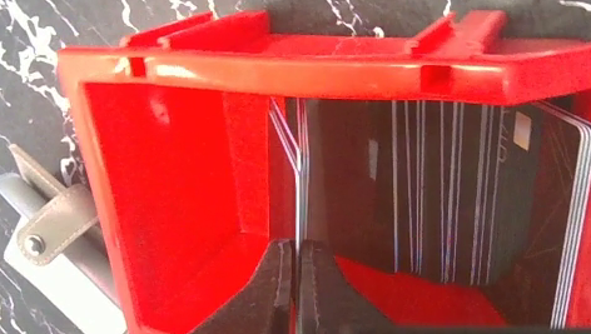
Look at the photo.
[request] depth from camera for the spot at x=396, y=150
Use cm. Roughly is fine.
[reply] roughly 22 centimeters
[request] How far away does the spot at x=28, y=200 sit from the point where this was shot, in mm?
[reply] roughly 276 millimeters
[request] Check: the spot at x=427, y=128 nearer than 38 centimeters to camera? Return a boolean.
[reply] true
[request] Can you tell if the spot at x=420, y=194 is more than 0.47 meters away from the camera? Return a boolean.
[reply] false
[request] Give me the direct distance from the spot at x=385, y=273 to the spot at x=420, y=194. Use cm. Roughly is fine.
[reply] roughly 4 centimeters
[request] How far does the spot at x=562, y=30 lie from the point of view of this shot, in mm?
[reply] roughly 179 millimeters
